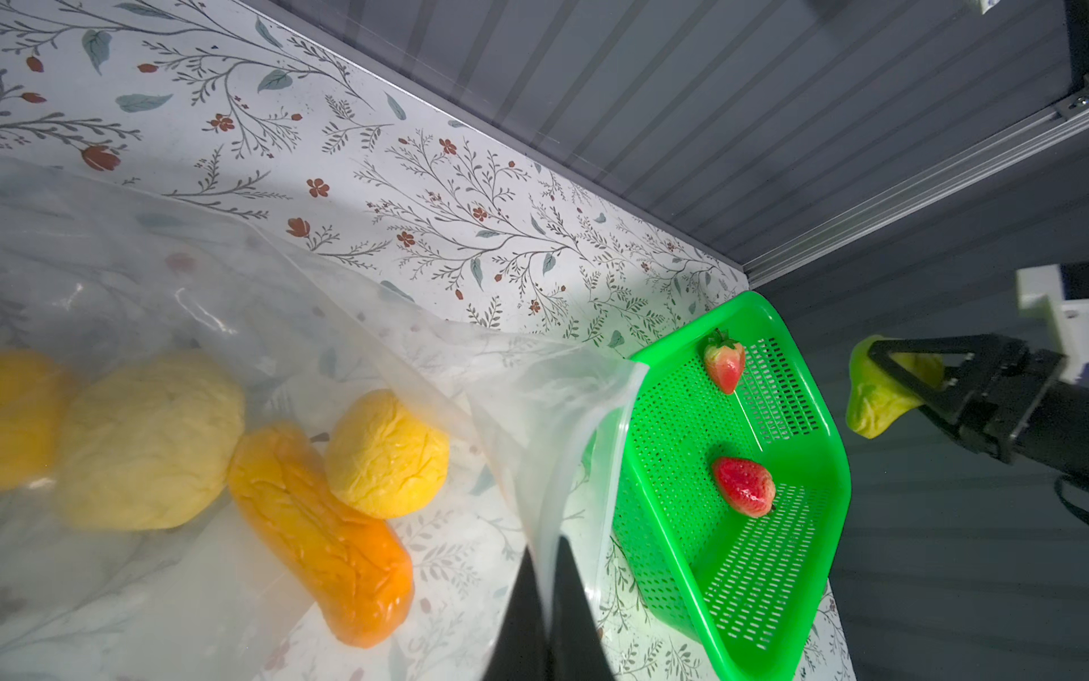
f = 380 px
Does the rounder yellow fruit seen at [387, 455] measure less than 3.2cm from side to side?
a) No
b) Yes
a) No

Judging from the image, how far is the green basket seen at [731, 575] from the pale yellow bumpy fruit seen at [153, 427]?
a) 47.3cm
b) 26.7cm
a) 47.3cm

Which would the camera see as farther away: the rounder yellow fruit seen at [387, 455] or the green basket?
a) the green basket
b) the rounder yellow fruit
a) the green basket

